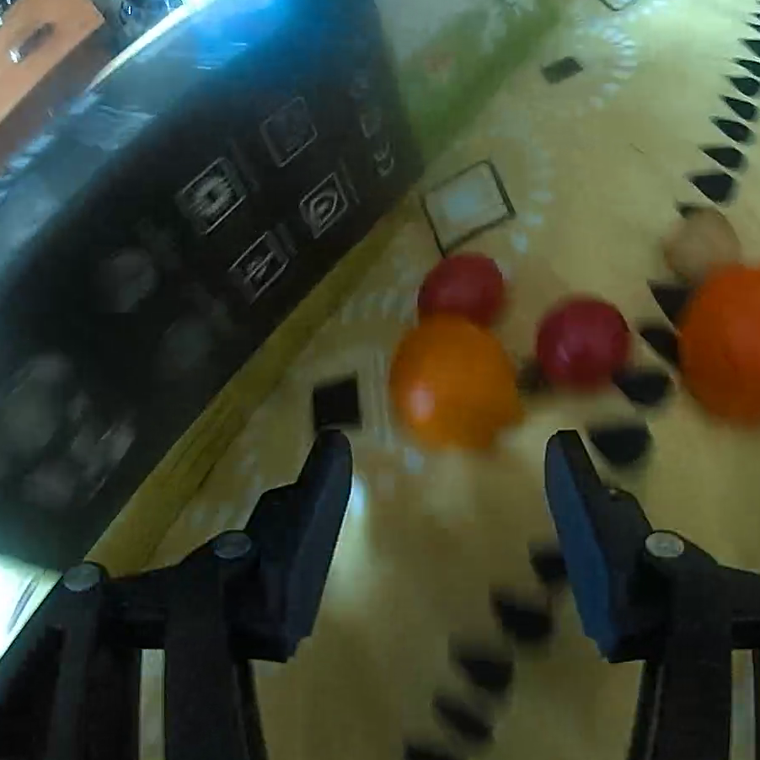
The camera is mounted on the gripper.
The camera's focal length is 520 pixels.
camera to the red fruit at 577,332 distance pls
13.4 cm

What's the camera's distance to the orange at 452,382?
13.5 cm

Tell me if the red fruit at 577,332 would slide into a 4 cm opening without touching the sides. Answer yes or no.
Yes

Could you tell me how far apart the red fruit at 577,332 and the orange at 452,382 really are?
3.6 cm

